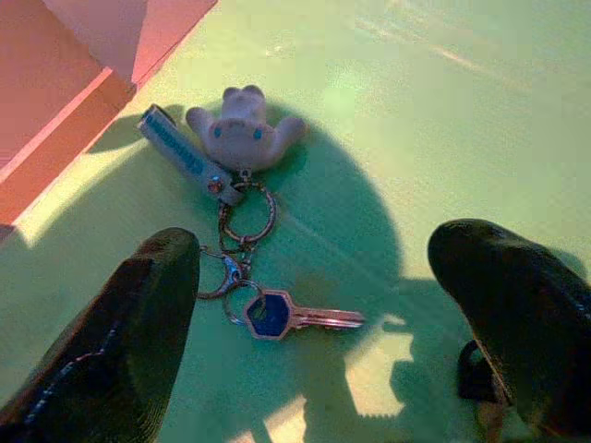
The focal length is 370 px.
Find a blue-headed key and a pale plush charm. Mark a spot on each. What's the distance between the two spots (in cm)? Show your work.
Blue-headed key: at (294, 317), depth ~ 14.3 cm
Pale plush charm: at (242, 129), depth ~ 15.2 cm
Offset in the image plane ~ 7.7 cm
Depth offset = 15.2 - 14.3 = 0.9 cm
Straight-line distance = sqrt(offset in the image plane**2 + depth offset**2) = sqrt(7.7**2 + 0.9**2) = 7.8 cm
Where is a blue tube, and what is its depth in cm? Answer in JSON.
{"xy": [181, 152], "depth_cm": 16.3}
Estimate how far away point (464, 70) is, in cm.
17.3
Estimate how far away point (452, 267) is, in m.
0.09
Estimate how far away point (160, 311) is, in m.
0.07
